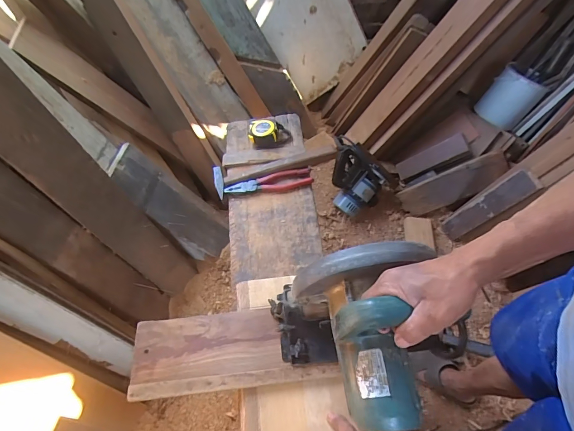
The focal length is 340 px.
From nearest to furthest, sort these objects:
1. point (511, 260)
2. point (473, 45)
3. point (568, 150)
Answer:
1. point (511, 260)
2. point (568, 150)
3. point (473, 45)

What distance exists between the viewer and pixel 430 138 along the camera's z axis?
4.281ft

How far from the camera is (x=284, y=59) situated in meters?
1.33

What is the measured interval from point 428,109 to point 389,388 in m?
1.11

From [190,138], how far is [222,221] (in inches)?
11.54

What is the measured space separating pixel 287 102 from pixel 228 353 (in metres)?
0.99

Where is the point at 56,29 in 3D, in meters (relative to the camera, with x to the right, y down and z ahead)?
(-0.553, -0.448, 0.805)

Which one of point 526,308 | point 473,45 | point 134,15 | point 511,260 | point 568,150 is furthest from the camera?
point 473,45

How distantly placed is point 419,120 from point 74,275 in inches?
48.02

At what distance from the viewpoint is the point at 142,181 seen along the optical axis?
0.89m

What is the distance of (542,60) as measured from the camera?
4.126 ft

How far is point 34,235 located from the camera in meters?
0.67

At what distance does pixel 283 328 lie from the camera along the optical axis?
0.53 meters

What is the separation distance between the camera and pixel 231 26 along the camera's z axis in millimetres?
1060

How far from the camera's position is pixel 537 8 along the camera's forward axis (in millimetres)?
1019

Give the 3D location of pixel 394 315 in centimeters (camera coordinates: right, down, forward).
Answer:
(11.5, 10.7, 35.9)

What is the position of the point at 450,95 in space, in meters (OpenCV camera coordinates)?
(0.596, -0.436, 1.220)

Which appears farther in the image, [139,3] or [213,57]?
[213,57]

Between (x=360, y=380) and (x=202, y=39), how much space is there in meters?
1.03

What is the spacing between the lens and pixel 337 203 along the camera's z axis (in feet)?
4.23

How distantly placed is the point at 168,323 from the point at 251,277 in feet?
0.54

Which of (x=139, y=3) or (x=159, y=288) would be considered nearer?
(x=139, y=3)

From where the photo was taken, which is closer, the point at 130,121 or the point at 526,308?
the point at 526,308
